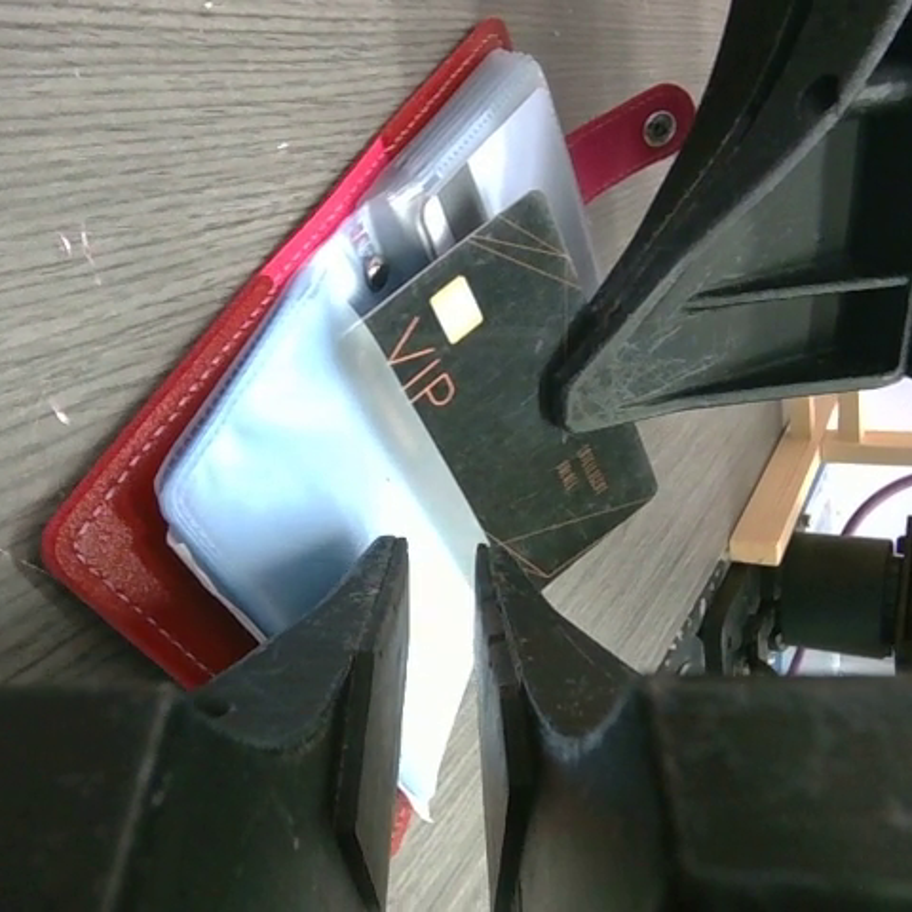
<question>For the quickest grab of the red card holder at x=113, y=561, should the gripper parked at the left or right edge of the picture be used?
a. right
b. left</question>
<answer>b. left</answer>
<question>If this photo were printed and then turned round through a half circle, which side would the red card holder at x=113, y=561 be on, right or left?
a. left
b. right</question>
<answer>b. right</answer>
